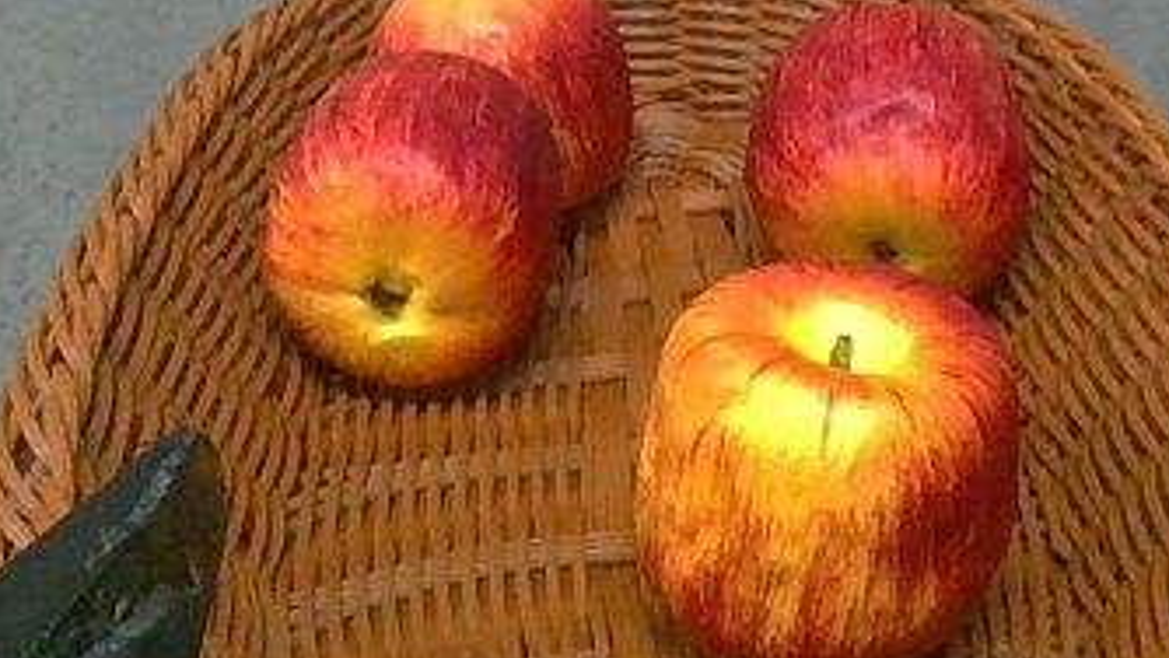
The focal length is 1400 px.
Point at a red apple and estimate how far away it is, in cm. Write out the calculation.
Pixel: (890, 134)
Edges: (757, 110), (1032, 166)
Size in the image = √((1032 - 757)² + (166 - 110)²) = 281 px
True size ≈ 6.6 cm
Distance = focal length × true size / size in the image = 1400 × 6.6 / 281 = 32.9 cm
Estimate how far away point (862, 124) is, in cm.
31.9
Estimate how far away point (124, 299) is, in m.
0.272
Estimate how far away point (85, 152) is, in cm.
44.5
